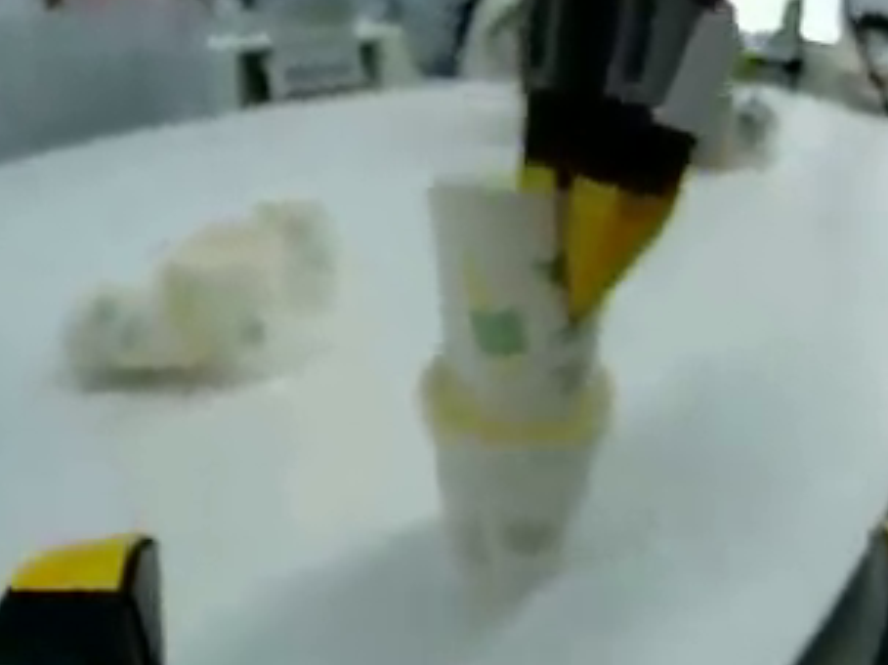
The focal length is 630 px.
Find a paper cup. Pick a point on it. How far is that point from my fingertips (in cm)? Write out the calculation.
Where the fingertips would meet: at (486, 516), depth ≈ 12.4 cm
Paper cup: at (514, 347), depth ≈ 20.5 cm
Forward = object depth - fingertip depth = 20.5 - 12.4 = 8.1 cm
Right of the fingertips ≈ 0.8 cm
Down from the fingertips ≈ -2.7 cm
Total distance = √(forward² + right² + down²) = √(8.1² + 0.8² + (-2.7)²) = 8.6 cm
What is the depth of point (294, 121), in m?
1.05
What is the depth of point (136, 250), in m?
0.53
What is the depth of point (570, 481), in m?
0.23
